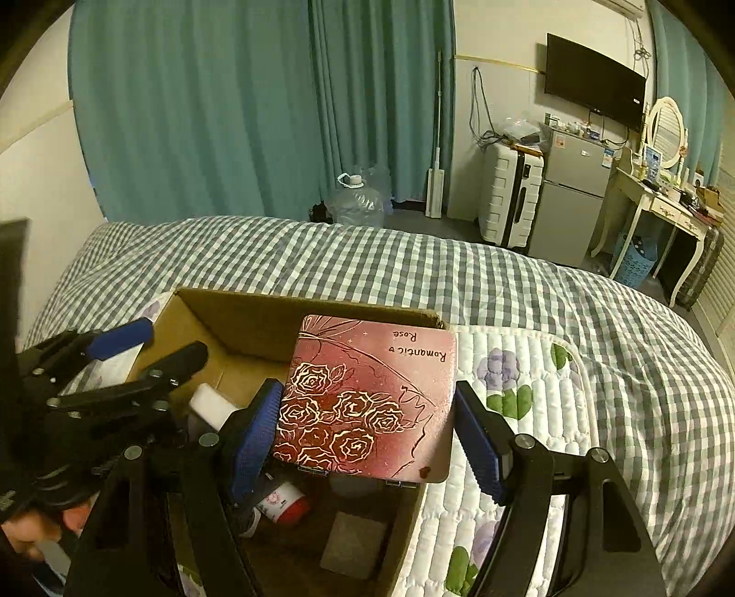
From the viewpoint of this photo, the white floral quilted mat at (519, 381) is 0.229 meters away.
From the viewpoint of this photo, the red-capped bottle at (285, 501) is 0.165 meters away.
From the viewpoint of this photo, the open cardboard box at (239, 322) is 0.218 meters away.
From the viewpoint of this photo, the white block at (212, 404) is 0.202 meters away.
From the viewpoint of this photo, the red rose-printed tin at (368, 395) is 0.105 meters away.
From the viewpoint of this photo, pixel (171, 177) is 0.833 meters away.
